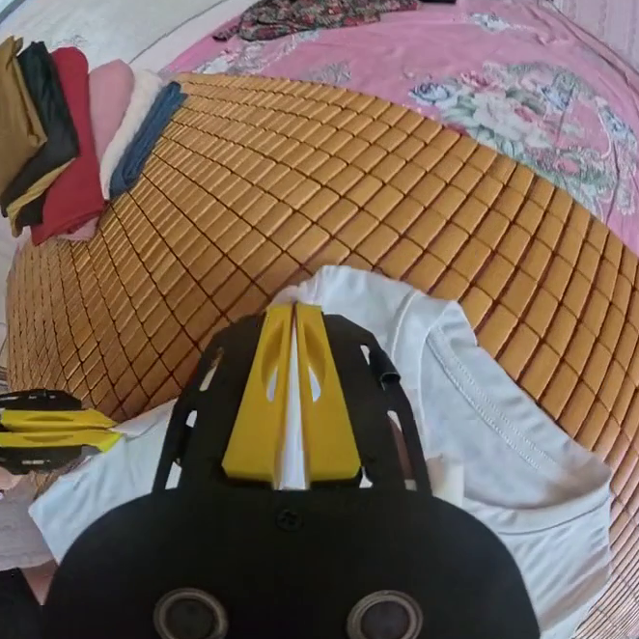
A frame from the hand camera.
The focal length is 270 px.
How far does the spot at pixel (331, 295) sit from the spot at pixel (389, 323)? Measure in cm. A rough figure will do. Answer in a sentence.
The distance of the spot at pixel (389, 323) from the spot at pixel (331, 295) is about 5 cm.
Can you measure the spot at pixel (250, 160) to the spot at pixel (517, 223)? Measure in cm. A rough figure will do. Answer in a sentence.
The distance separating the spot at pixel (250, 160) and the spot at pixel (517, 223) is roughly 29 cm.
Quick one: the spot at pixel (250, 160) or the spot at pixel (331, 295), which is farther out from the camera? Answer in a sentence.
Comparing the spot at pixel (250, 160) and the spot at pixel (331, 295), the more distant object is the spot at pixel (250, 160).
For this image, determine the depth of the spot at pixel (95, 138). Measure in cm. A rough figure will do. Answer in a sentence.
The distance from the camera to the spot at pixel (95, 138) is 25 cm.
